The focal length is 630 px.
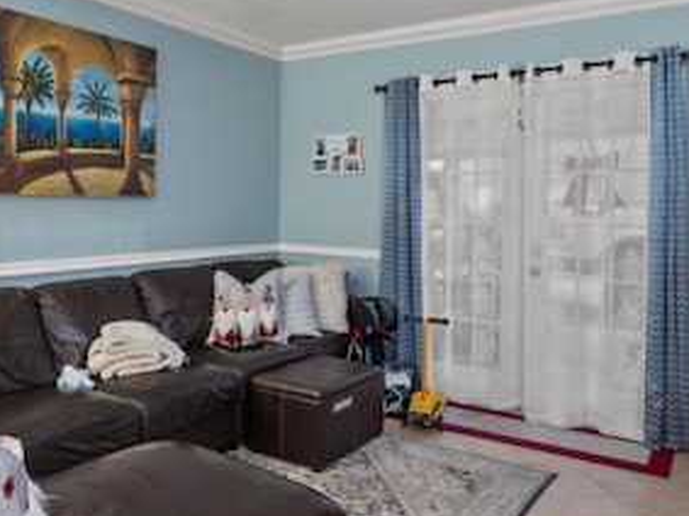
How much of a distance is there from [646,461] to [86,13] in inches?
151

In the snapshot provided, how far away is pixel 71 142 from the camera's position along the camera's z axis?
333 centimetres

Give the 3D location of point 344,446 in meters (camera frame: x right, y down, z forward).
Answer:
(-0.01, 0.93, 3.25)

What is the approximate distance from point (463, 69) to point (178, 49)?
1863 mm

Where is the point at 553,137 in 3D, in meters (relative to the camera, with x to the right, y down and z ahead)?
(1.23, -0.73, 3.71)

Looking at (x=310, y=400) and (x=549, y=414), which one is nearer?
(x=310, y=400)

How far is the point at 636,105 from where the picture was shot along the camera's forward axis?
11.4 feet

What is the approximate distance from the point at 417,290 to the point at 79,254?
2.12 meters

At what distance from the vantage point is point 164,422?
9.11 ft

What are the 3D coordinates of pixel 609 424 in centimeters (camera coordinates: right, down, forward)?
(150, 93, 369)

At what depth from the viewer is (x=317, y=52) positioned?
4.61 m

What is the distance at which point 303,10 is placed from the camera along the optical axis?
3.86m

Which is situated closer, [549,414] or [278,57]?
[549,414]

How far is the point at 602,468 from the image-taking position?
329cm

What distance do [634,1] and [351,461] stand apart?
9.62 feet

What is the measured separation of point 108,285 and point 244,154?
1.56 metres

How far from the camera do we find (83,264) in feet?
11.5

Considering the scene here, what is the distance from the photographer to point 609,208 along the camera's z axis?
11.8 feet

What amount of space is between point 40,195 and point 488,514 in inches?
105

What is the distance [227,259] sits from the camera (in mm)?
4451

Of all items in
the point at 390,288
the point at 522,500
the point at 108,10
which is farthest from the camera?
the point at 390,288

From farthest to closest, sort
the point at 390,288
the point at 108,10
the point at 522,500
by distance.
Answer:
the point at 390,288 → the point at 108,10 → the point at 522,500

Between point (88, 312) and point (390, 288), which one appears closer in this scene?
point (88, 312)
